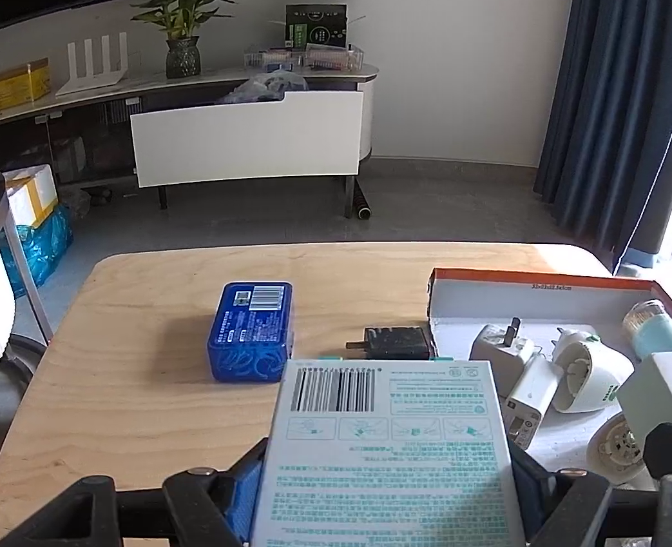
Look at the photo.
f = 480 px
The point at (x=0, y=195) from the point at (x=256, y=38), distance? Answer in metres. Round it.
1.1 m

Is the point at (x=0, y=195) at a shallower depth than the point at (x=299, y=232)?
yes

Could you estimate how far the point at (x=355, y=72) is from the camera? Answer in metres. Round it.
1.2 m

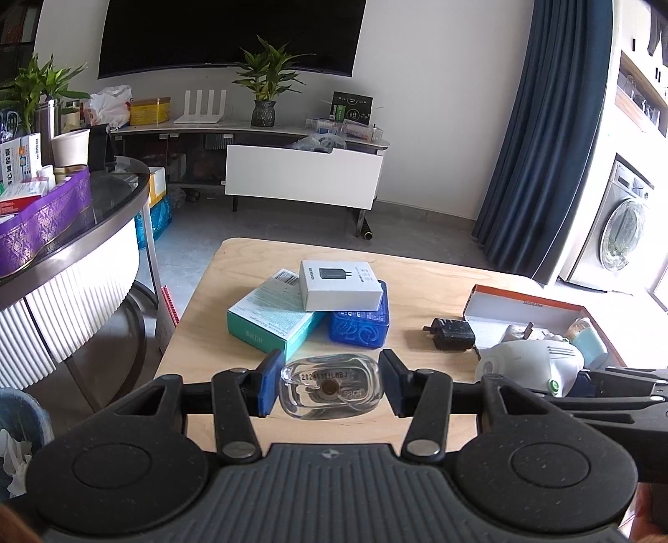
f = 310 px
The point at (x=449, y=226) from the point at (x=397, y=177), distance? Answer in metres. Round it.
0.4 m

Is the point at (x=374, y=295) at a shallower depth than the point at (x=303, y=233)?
yes

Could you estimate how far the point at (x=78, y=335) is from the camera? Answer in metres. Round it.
0.4 m

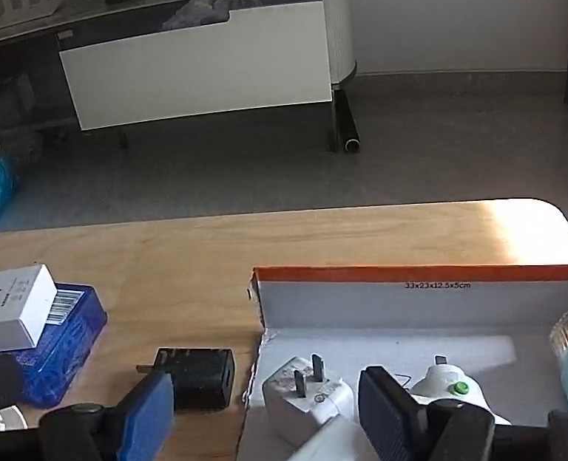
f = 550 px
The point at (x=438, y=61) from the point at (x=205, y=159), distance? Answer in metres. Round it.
0.7 m

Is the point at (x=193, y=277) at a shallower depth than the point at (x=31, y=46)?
yes

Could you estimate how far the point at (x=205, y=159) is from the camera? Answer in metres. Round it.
1.4 m

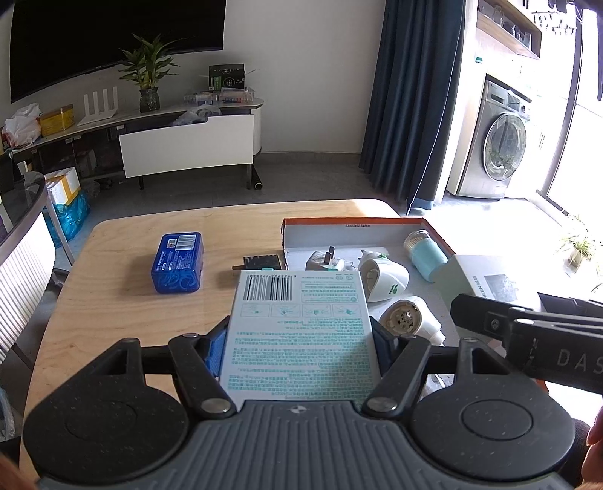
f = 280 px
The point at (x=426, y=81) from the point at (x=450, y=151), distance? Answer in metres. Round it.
0.4 m

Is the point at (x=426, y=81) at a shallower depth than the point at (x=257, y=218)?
no

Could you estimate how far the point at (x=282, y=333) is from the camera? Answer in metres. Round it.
0.1 m

